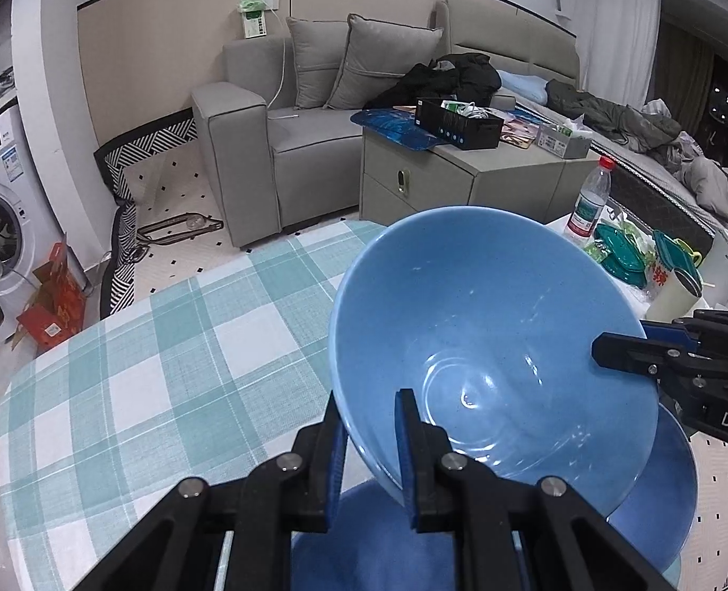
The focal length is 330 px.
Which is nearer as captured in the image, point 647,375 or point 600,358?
point 647,375

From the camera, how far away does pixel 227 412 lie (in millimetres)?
274

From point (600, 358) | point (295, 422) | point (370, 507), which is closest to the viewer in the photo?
point (600, 358)

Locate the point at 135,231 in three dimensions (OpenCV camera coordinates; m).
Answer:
(-1.080, -0.316, 1.240)

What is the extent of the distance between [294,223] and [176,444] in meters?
1.003

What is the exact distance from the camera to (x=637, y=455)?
96mm

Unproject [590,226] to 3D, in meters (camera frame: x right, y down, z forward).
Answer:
(0.499, -0.161, 0.582)

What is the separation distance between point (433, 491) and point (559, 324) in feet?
0.490

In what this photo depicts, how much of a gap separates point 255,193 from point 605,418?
1.066 meters

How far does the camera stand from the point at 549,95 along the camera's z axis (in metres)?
1.454

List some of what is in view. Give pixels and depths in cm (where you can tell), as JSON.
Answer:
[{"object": "teal checked cloth", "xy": [137, 387], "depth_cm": 28.2}, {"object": "large light blue bowl", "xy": [482, 344], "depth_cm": 19.4}, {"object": "grey cabinet", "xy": [429, 185], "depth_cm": 69.2}, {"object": "cup", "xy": [673, 291]}, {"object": "sofa", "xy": [280, 122], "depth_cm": 111.6}]

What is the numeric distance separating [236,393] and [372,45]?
1.303 meters

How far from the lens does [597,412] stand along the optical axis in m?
0.135

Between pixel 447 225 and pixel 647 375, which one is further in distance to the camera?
pixel 447 225

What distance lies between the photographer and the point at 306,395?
292 mm

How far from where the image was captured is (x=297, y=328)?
1.136 feet

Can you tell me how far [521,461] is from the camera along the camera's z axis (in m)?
0.151

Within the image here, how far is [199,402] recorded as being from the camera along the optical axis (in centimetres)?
27.8
